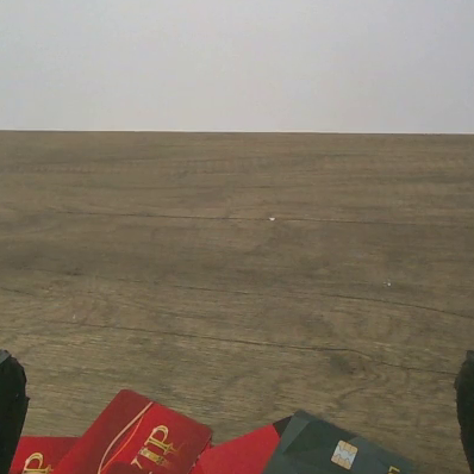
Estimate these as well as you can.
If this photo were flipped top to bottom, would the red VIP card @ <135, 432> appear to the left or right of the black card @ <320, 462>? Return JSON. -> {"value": "left"}
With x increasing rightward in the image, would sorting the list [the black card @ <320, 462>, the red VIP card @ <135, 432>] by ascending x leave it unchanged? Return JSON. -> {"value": "no"}
